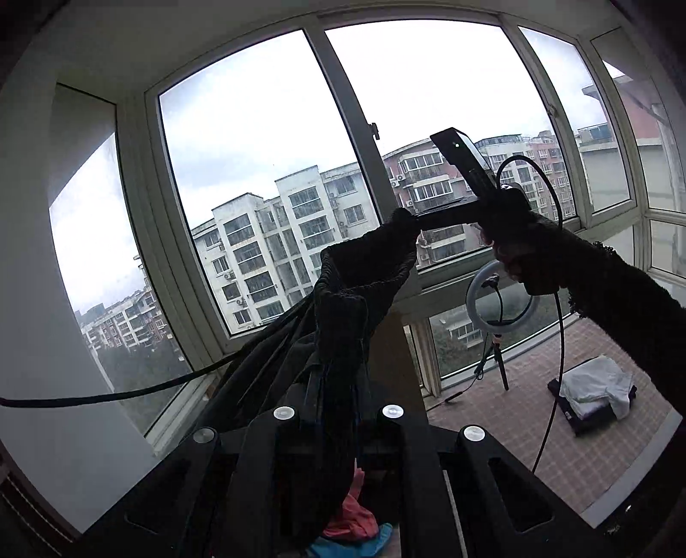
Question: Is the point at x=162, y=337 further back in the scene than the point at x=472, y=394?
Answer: No.

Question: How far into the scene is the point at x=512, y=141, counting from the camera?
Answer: Around 68.4 centimeters.

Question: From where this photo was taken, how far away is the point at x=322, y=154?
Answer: Around 71.6 centimeters.

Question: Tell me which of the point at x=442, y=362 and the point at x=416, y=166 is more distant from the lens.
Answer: The point at x=442, y=362.

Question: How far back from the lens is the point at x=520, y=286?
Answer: Around 73.5 centimeters.

